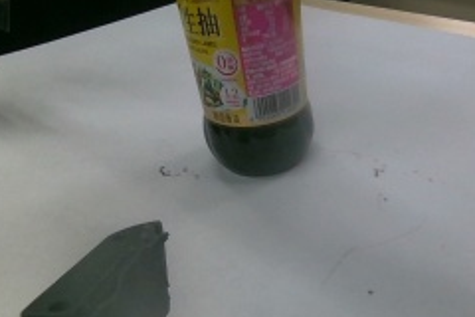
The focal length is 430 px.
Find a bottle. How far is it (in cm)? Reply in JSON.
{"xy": [240, 12], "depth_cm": 19.3}
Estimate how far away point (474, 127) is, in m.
0.27
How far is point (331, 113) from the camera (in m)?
0.30
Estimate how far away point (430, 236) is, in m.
0.20
